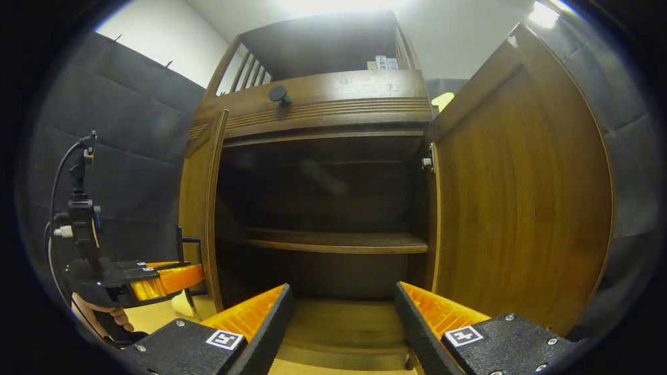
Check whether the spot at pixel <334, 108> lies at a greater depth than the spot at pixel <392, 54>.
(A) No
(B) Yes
A

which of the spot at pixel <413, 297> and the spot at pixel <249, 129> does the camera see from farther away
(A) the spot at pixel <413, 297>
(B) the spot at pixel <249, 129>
B

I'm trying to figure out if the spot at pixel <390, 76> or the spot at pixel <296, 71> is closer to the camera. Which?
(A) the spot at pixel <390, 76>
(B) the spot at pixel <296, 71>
A

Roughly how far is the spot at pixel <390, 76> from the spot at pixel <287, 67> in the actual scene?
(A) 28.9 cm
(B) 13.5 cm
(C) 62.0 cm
C

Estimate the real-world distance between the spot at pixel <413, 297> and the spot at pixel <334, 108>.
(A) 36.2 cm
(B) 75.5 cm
A

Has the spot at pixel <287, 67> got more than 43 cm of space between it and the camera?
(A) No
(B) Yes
B

